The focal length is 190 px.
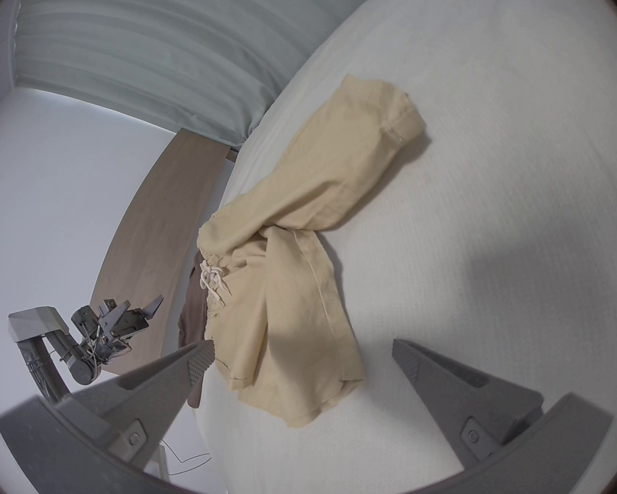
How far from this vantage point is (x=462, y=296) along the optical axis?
70 mm

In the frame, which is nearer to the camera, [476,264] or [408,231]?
[476,264]

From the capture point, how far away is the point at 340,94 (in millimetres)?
221

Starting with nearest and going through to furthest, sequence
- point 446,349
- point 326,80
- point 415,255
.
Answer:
point 446,349 < point 415,255 < point 326,80

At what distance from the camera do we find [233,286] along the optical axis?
31.5cm

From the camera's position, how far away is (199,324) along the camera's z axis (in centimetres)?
40.4

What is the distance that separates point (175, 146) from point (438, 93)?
1.419 meters

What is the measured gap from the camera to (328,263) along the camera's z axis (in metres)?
0.140

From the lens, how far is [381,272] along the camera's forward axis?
11.0 centimetres

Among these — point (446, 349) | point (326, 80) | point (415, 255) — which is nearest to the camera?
point (446, 349)

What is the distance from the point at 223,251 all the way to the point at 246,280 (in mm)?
55

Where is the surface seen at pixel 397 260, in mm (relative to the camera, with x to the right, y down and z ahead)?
(50, 8, 103)

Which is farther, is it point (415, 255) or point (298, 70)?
point (298, 70)

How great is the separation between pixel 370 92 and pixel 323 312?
201 millimetres

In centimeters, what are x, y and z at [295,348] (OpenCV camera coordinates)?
(-0.8, 6.3, 11.3)

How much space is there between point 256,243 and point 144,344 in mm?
904

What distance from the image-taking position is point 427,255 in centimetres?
8.9

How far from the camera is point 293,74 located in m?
0.817

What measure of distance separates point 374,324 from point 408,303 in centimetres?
2.4

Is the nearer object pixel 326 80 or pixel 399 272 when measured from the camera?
pixel 399 272

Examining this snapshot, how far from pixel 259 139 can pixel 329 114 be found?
1.991 feet

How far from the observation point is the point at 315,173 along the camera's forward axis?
0.544 feet

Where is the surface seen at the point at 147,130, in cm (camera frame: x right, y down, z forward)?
(-112.3, -81.3, 97.1)
